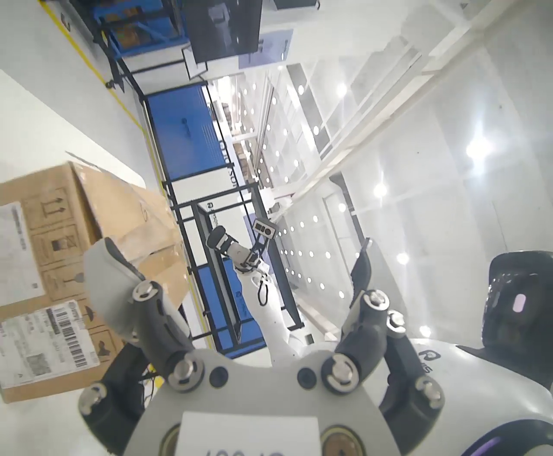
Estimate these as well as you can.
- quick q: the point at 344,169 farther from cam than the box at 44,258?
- yep
